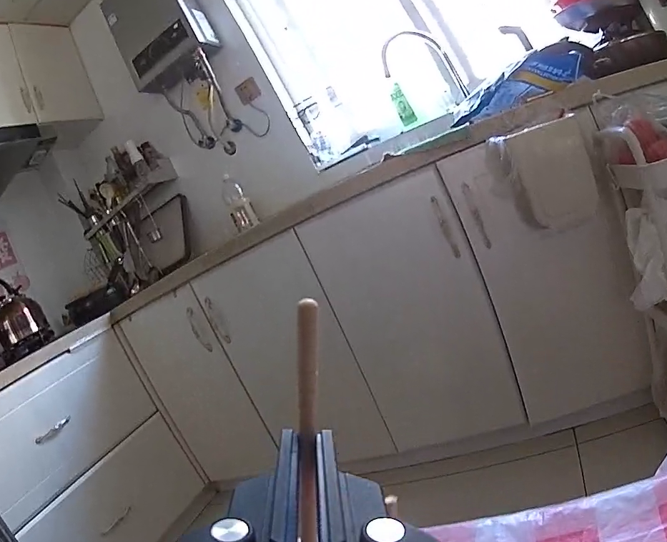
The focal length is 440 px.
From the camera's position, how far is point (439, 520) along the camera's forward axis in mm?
898

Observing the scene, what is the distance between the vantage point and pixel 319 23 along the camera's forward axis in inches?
59.77

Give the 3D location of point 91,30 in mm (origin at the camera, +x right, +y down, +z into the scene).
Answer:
(-1152, -1252, 1707)

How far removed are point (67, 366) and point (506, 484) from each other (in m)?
1.26

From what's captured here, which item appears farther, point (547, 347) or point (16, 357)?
point (16, 357)

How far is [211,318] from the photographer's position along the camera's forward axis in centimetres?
121.0

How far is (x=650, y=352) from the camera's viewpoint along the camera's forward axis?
80.5cm

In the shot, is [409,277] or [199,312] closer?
[409,277]

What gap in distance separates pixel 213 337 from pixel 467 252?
0.74 metres

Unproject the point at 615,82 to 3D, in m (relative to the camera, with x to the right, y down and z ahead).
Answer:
(0.587, -0.418, 0.722)

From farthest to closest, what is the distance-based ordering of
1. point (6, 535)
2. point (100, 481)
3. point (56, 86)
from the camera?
point (56, 86)
point (100, 481)
point (6, 535)

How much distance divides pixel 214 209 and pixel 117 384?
30.89 inches

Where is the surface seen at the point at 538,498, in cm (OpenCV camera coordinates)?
(47.3, 48.9, 81.3)

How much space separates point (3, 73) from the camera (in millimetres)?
1335

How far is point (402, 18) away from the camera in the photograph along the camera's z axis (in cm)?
141.8

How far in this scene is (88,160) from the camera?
185.5cm

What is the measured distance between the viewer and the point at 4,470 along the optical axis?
0.82 metres

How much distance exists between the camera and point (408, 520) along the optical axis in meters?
0.95

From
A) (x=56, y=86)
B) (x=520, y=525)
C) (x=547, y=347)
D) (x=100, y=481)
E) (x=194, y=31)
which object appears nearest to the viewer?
(x=520, y=525)

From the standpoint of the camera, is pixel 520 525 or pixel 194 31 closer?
pixel 520 525

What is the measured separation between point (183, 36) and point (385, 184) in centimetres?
105.2

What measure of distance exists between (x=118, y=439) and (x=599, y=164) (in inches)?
57.85

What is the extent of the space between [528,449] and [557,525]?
812 millimetres
